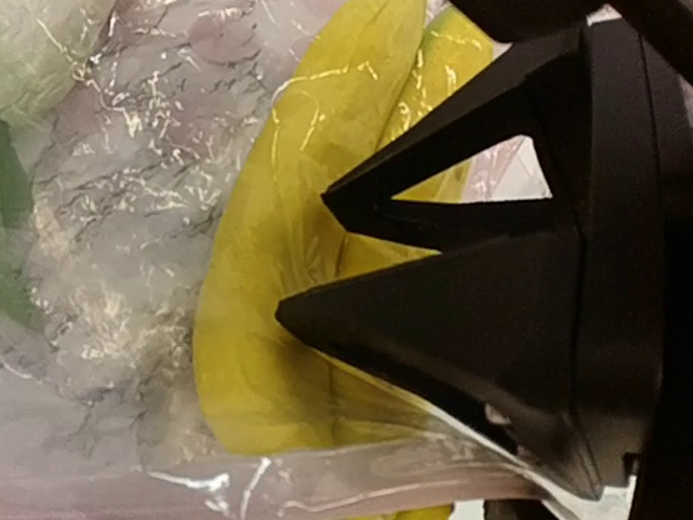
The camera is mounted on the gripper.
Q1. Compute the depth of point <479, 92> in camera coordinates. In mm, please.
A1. 93 mm.

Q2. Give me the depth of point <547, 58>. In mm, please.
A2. 80 mm.

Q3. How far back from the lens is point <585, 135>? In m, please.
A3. 0.088 m.

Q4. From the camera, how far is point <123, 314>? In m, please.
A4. 0.141 m.

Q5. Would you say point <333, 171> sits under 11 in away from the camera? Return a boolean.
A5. True

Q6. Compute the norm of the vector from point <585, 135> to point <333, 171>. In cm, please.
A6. 6.8 cm.

